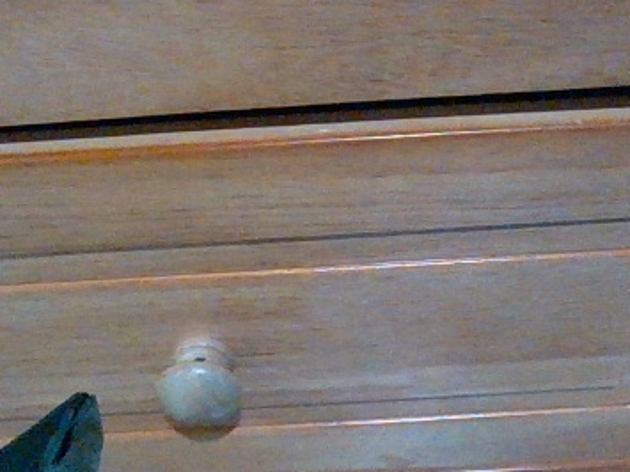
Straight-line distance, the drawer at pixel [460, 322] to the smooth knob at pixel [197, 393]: 7.6 centimetres.
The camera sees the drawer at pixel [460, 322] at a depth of 19.9 centimetres.
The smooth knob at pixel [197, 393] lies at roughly 19.5 centimetres from the camera.
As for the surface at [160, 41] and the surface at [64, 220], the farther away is the surface at [64, 220].
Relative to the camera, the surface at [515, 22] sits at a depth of 14.9 centimetres.
